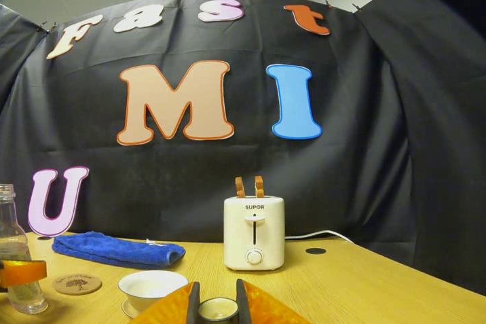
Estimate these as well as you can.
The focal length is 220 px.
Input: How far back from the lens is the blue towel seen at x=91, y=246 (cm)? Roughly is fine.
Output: The blue towel seen at x=91, y=246 sits about 48 cm away.
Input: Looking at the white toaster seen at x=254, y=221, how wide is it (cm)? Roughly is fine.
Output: Something like 13 cm.
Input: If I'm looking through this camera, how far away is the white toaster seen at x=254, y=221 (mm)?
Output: Around 435 mm.
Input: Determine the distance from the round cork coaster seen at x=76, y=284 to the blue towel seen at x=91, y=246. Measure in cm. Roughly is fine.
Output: I'd say 20 cm.
